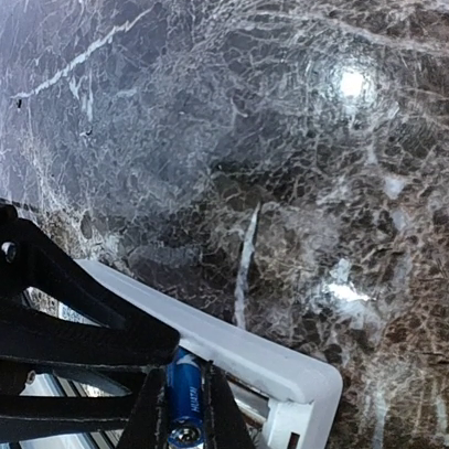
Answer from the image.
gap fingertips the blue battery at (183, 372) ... 3 mm
